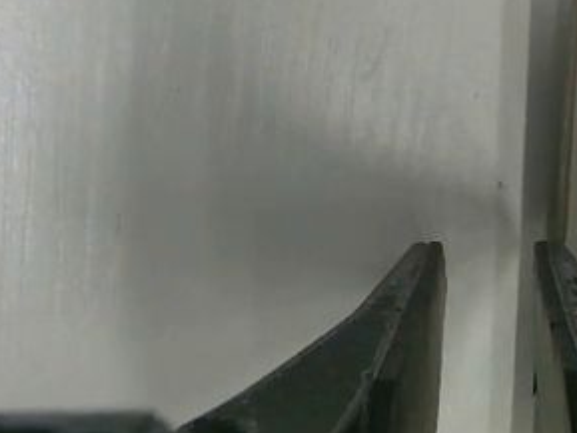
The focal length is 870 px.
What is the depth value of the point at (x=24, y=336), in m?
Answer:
0.140
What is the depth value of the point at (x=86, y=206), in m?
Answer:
0.137
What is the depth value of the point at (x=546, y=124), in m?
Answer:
0.148
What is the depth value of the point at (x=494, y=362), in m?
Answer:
0.158
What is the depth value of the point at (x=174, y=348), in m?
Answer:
0.145
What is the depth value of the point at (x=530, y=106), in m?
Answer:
0.147
